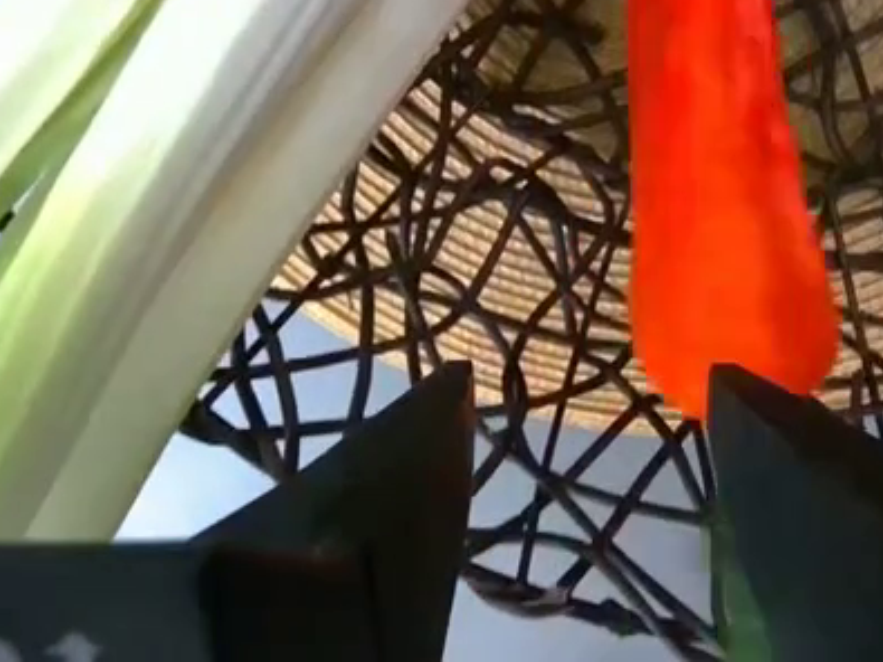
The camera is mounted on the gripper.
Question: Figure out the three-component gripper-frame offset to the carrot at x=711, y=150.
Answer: right: 25 millimetres, up: 29 millimetres and forward: 42 millimetres

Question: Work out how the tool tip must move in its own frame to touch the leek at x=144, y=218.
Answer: left: 64 millimetres, up: 27 millimetres and forward: 2 millimetres

